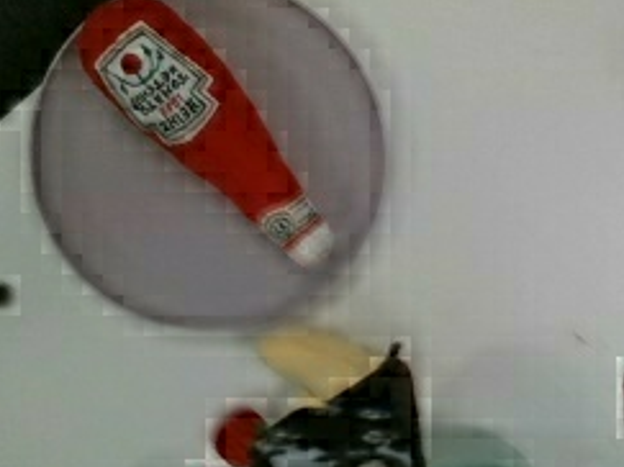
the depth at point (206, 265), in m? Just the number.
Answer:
0.500
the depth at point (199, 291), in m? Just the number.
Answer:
0.501
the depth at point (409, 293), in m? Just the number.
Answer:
0.484
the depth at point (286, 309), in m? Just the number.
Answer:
0.496
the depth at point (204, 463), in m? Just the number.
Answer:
0.513
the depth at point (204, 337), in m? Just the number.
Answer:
0.515
